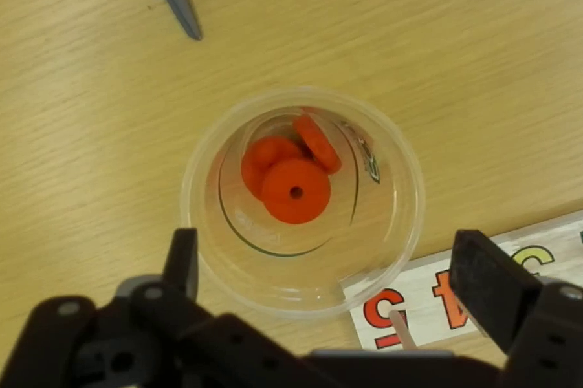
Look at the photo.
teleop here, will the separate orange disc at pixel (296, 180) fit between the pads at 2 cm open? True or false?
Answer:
false
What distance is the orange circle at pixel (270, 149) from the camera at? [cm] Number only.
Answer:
26.1
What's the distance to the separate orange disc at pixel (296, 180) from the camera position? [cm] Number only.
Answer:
26.4
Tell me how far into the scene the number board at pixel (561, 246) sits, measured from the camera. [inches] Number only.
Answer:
11.2
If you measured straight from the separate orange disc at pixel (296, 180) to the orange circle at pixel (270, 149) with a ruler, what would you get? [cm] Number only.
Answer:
2.2
